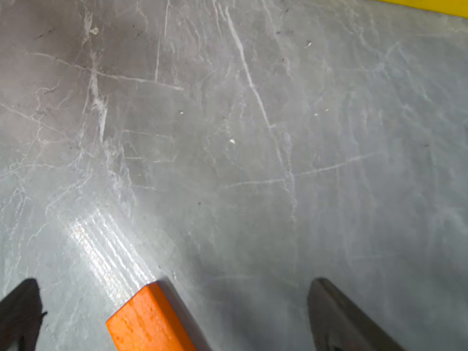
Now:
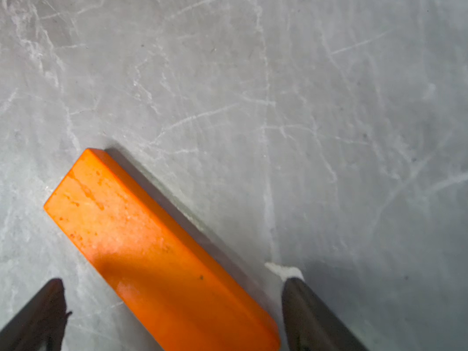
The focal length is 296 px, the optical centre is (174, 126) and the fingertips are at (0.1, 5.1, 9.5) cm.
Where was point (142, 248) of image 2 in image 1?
out of view
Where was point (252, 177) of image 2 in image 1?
[271, 343]
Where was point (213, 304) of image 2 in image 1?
out of view
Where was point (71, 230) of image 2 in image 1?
[123, 350]
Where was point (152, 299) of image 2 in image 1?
out of view
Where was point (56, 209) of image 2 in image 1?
[115, 329]
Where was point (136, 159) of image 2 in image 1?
[181, 297]
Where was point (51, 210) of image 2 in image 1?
[111, 327]
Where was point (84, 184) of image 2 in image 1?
[139, 315]
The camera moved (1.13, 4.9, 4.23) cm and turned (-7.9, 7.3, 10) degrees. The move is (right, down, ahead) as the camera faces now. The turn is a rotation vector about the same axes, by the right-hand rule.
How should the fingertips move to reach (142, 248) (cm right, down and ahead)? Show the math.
Same point in image 1: out of view, so can't triangulate
Estimated depth ≈ 10.3 cm
Right of the camera ≈ -1.1 cm
Down from the camera ≈ 4.0 cm
Offset = (right, down, depth) - fingertips = (-1.1, 4.0, 10.3) - (0.1, 5.1, 9.5) = (-1.2, -1.1, 0.8) cm
If I closed now, would that point be between the fingertips? maybe
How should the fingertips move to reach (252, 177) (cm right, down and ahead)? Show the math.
Same point in image 1: (271, 343)
Lens distortion: small, but non-square pixels can throw off triangulation
Estimated depth ≈ 11.2 cm
Right of the camera = (x - centre x) · depth / focal length = (252 - 174) · 11.2 / 296 = 3.0 cm
Down from the camera = (y - centre y) · depth / focal length = (177 - 126) · 11.2 / 296 = 1.9 cm
Offset = (right, down, depth) - fingertips = (3.0, 1.9, 11.2) - (0.1, 5.1, 9.5) = (2.9, -3.2, 1.7) cm
If I closed now, would that point be between the fingertips? no
